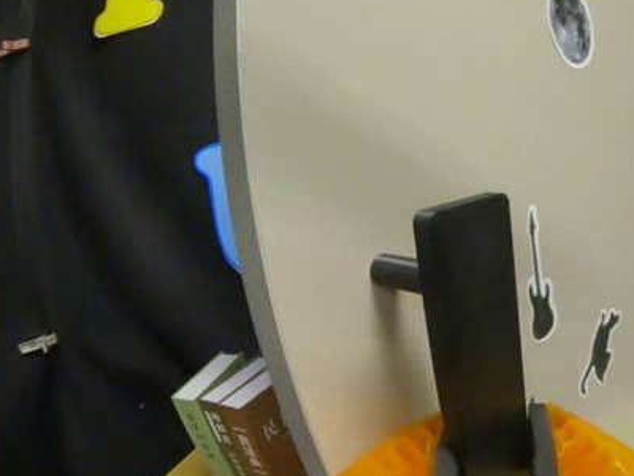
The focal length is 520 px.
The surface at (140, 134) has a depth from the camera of 93.2 cm.
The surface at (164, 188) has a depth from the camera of 93.6 cm.
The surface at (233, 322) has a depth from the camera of 94.2 cm.
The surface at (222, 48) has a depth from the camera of 11.3 cm.
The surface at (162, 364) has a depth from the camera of 102.2 cm.
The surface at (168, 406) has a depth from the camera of 103.4 cm.
